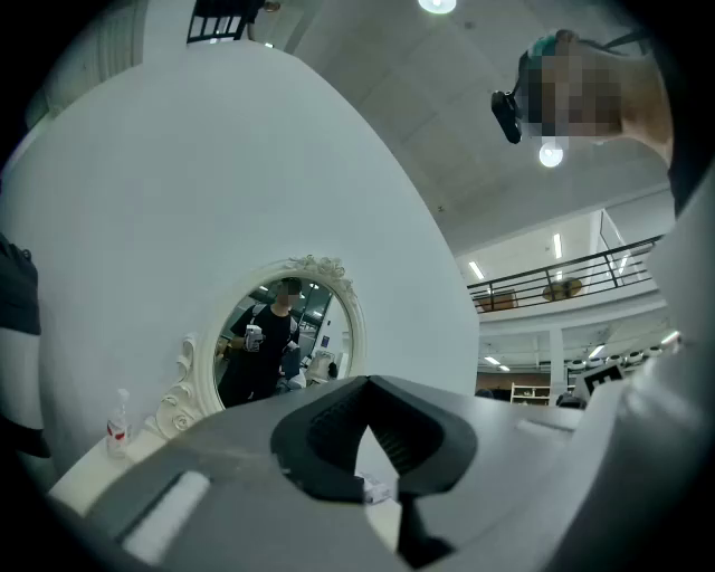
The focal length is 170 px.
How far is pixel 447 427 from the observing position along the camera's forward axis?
1.94 inches

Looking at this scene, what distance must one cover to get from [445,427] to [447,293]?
1400mm

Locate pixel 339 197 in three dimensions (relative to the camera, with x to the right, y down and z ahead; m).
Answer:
(-0.106, -0.444, 0.750)

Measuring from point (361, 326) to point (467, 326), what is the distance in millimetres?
1325

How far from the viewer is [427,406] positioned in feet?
0.214

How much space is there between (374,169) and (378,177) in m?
0.075

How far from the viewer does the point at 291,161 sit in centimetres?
61.9

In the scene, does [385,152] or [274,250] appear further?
[385,152]

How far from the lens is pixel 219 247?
415 mm

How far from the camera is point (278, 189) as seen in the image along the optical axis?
0.561 m

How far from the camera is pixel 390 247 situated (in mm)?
909

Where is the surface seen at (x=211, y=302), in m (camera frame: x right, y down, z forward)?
(-0.416, 0.037, 0.379)

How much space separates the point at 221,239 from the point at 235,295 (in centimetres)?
18.4

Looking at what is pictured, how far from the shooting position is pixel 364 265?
0.755 meters

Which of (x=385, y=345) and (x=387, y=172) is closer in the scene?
(x=385, y=345)

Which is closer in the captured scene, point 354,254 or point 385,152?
point 354,254

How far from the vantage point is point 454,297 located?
1353 mm
